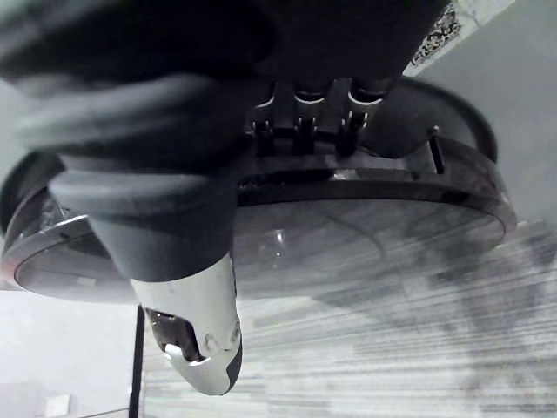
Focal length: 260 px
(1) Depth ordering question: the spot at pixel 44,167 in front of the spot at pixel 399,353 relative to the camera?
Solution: Yes
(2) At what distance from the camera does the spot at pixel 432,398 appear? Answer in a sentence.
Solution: The distance from the camera to the spot at pixel 432,398 comes out to 19.3 inches.
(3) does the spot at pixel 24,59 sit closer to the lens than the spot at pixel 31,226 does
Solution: Yes
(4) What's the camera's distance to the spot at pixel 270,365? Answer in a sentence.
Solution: The spot at pixel 270,365 sits 31.4 inches from the camera.
